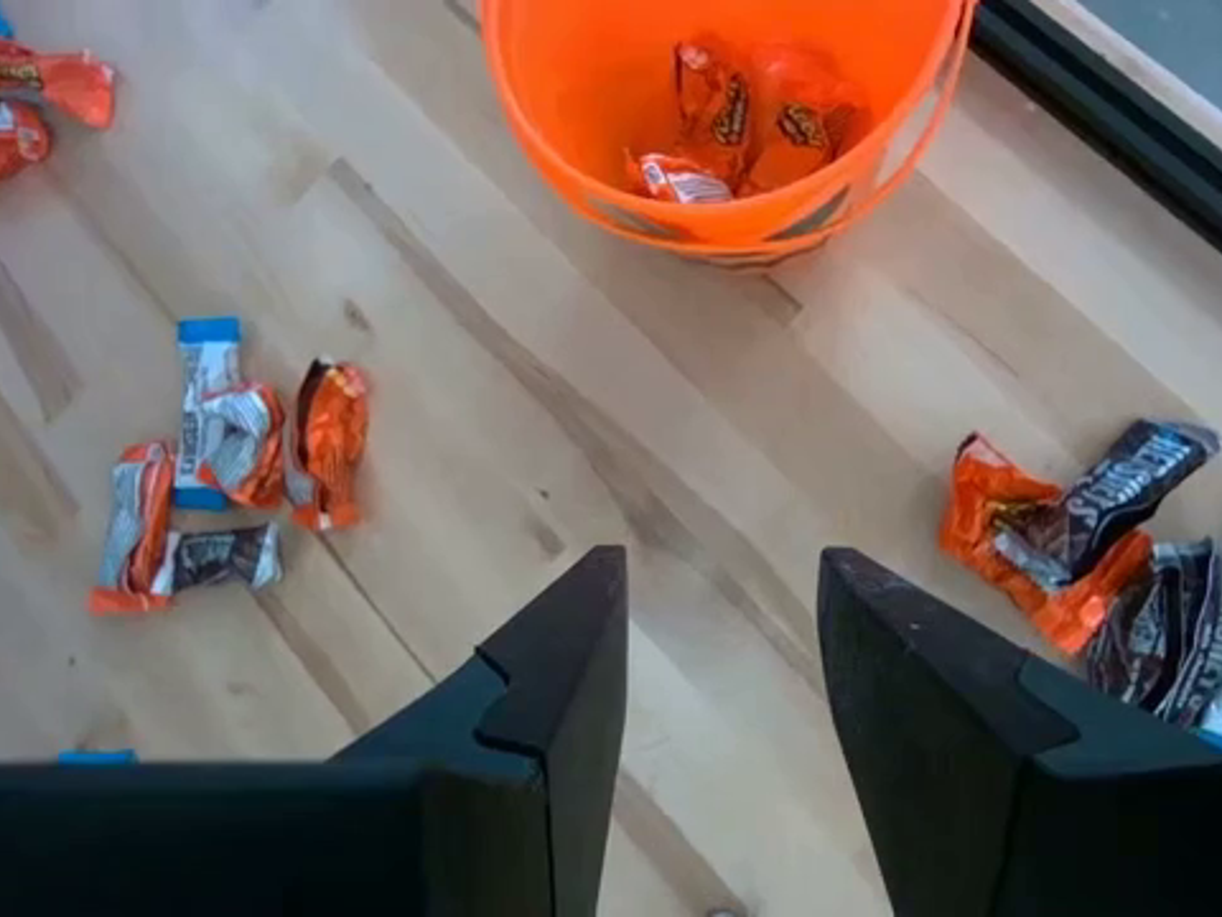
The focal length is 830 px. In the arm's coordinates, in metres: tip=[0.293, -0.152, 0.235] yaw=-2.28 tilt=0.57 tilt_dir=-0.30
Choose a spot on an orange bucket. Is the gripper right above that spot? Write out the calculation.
Orange bucket: pixel (581, 52)
Spot straight below the gripper: (837, 590)
Offset right in the picture ≈ -0.085 m
Offset up in the picture ≈ 0.203 m
Picture right, in the arm's axes = (cos(yaw), sin(yaw)) = (cos(-2.28), sin(-2.28)) = (-0.651, -0.759)
Picture up, in the arm's axes = (-sin(yaw), cos(yaw)) = (0.759, -0.651)
Move = offset right × picture right + offset up × picture up = -0.085 × (-0.651, -0.759) + 0.203 × (0.759, -0.651) = (0.209, -0.068) m
Goal = tip + move = (0.293, -0.152) + (0.209, -0.068) = (0.502, -0.220) m
Distance to move = √(0.209² + (-0.068)²) = 0.220 m
Lined up (within 0.02 m)? 0.220 ≥ 0.02, so no
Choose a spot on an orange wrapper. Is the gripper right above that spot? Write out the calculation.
Orange wrapper: pixel (332, 398)
Spot straight below the gripper: (837, 590)
Offset right in the picture ≈ -0.220 m
Offset up in the picture ≈ 0.086 m
Picture right, in the arm's axes = (cos(yaw), sin(yaw)) = (cos(-2.28), sin(-2.28)) = (-0.651, -0.759)
Picture up, in the arm's axes = (-sin(yaw), cos(yaw)) = (0.759, -0.651)
Move = offset right × picture right + offset up × picture up = -0.220 × (-0.651, -0.759) + 0.086 × (0.759, -0.651) = (0.208, 0.111) m
Goal = tip + move = (0.293, -0.152) + (0.208, 0.111) = (0.501, -0.041) m
Distance to move = √(0.208² + 0.111²) = 0.236 m
Lined up (within 0.02 m)? 0.236 ≥ 0.02, so no
